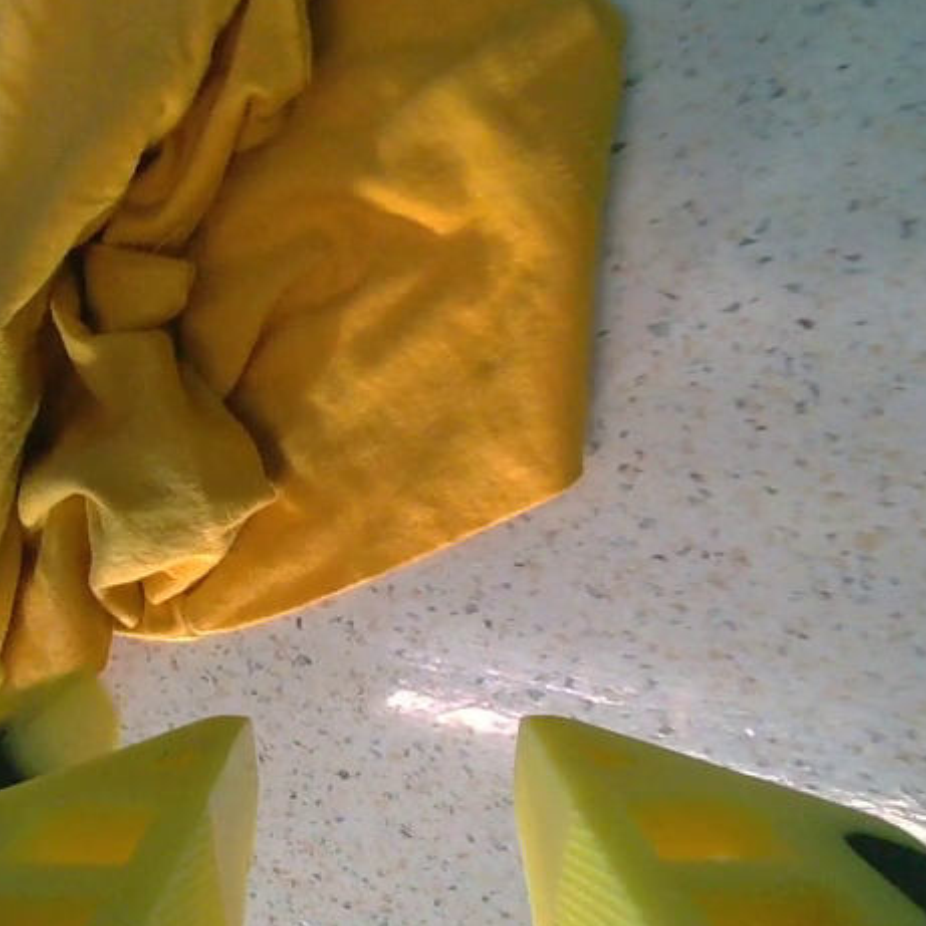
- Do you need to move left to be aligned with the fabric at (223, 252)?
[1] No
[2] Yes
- 2
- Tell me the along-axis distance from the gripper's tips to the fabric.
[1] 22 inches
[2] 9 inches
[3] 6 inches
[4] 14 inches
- 3
